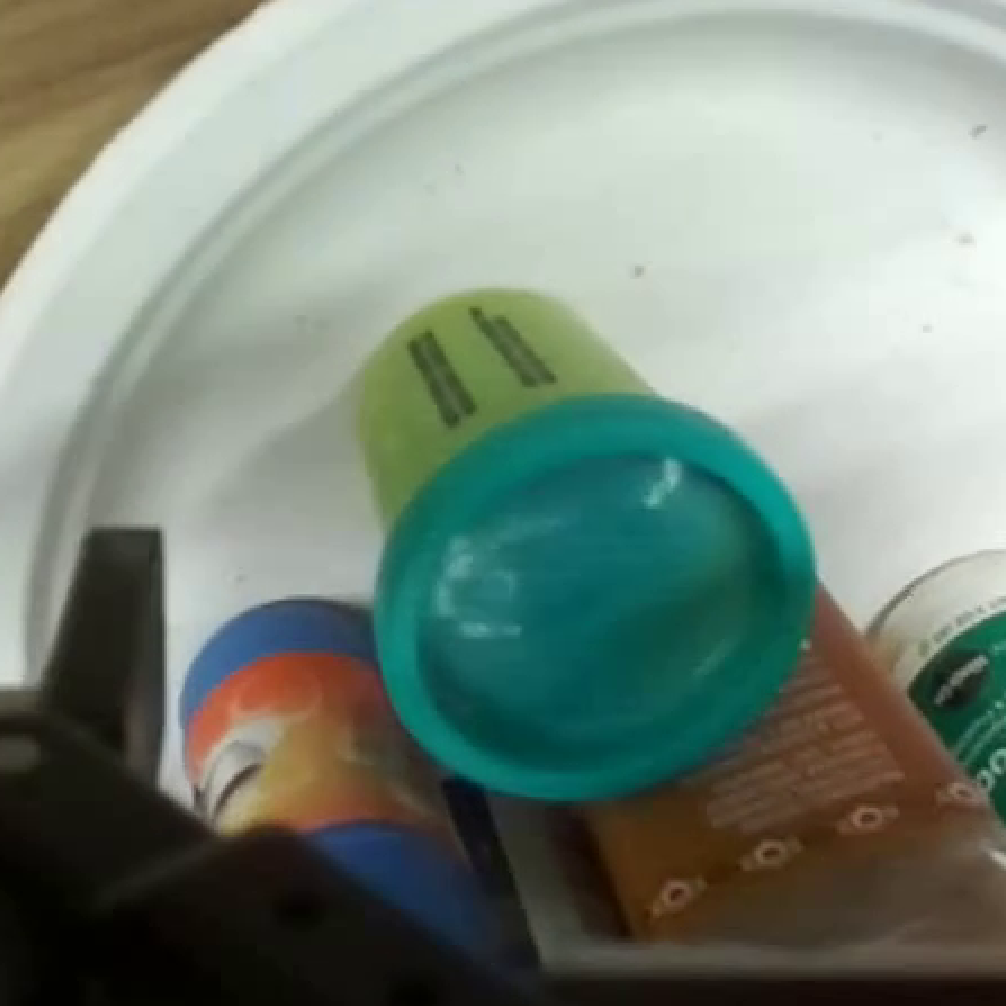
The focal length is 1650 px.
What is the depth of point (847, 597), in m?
0.26
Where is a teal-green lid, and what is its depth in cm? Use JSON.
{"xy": [597, 550], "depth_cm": 18.5}
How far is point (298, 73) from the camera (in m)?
0.19
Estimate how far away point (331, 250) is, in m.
0.22
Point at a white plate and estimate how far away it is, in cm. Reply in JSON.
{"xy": [806, 95], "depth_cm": 22.1}
